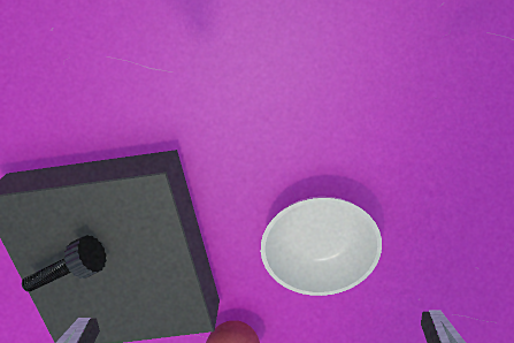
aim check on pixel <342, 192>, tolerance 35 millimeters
No.
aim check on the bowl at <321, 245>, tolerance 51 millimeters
No.
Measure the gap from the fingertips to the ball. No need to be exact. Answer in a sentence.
The straight-line distance between the gripper tips and the ball is 212 millimeters.
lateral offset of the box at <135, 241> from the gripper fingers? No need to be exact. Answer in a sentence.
To be in line with the box, the fingertips should slide 89 millimeters to the left.
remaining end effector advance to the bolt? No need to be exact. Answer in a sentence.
To be level with the bolt, the gripper must still advance 108 millimeters.
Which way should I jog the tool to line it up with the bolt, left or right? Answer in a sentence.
Aligning the TCP with the bolt requires a shift to the left.
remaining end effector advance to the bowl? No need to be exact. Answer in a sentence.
Measured along the approach axis, the fingertips are short of the bowl by 160 millimeters.
